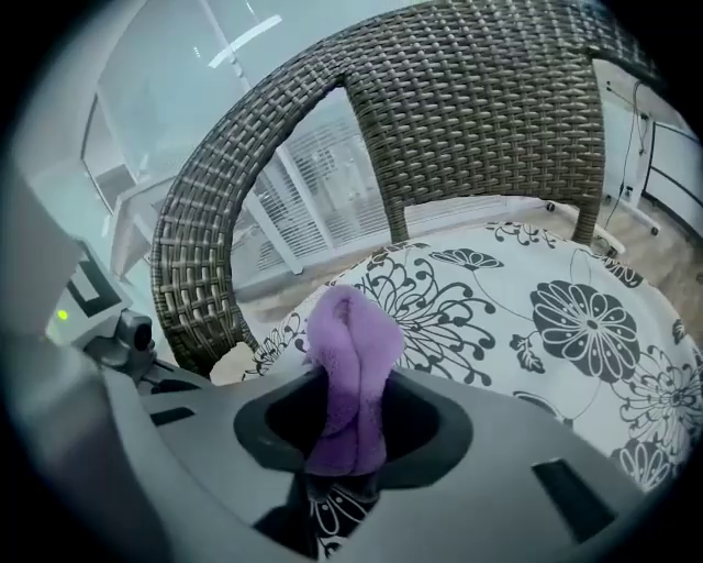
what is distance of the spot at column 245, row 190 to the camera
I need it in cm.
Approximately 14.7 centimetres.

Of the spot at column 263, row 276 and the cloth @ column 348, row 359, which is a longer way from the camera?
The spot at column 263, row 276 is the farther one.

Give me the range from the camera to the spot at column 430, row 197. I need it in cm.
Roughly 16.6 centimetres from the viewpoint.

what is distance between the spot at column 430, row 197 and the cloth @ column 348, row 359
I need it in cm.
It's about 18.3 centimetres.

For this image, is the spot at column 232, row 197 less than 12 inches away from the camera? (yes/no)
Yes

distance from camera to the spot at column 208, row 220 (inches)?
Maybe 5.0 inches.

